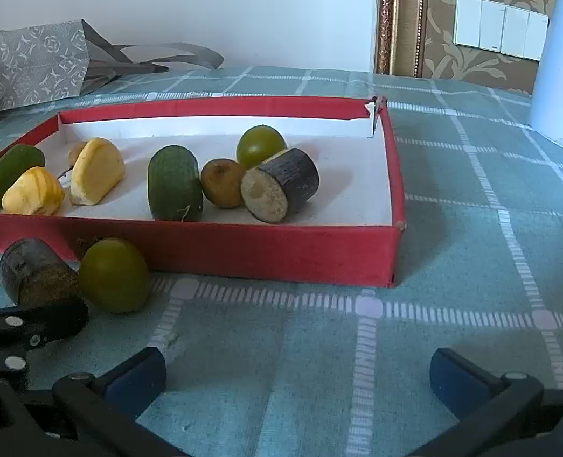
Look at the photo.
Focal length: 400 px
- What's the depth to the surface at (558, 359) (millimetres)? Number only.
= 145
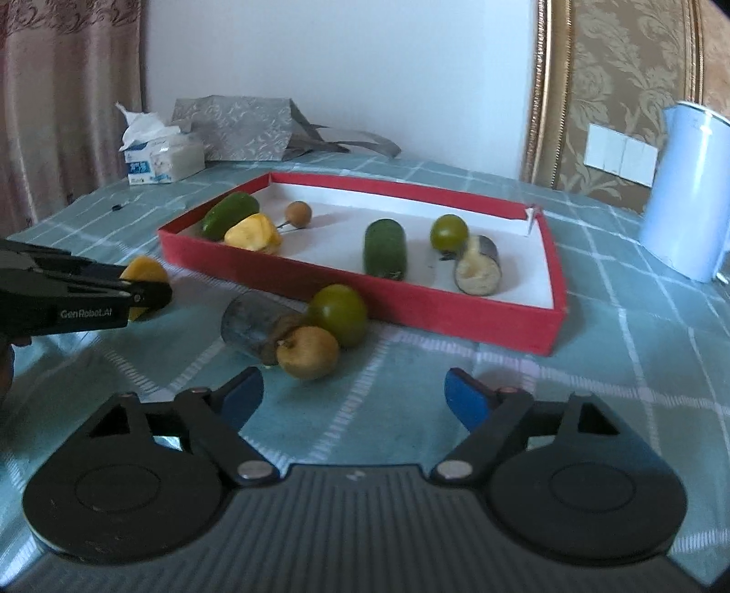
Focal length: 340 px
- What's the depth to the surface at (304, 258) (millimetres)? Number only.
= 282
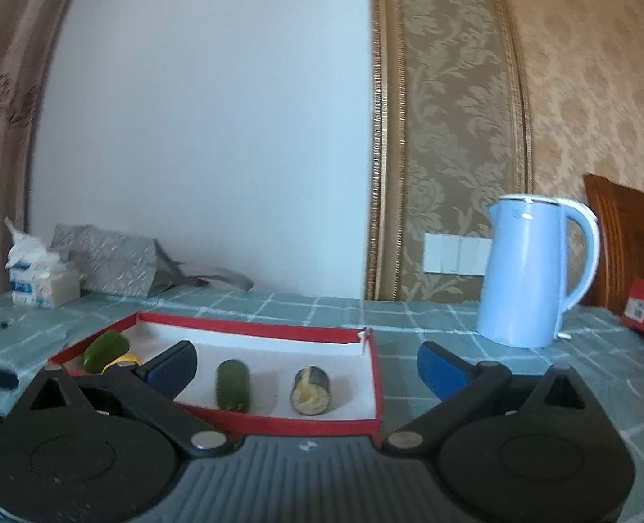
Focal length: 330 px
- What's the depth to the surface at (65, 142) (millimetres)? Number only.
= 887
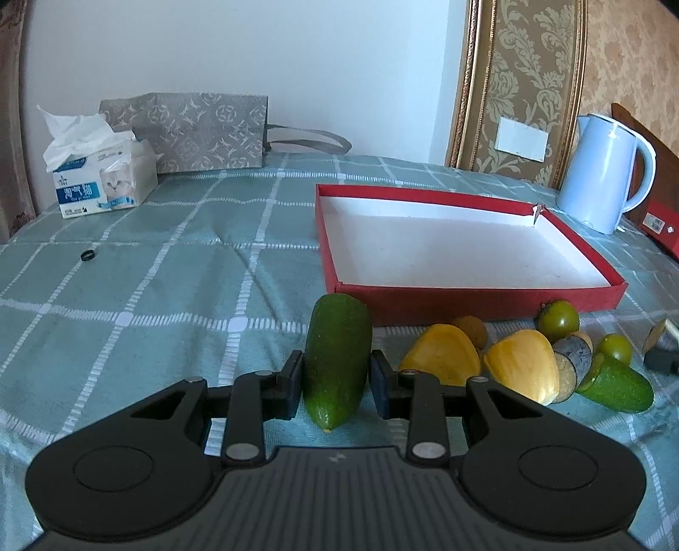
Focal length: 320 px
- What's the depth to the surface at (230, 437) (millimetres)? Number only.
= 64
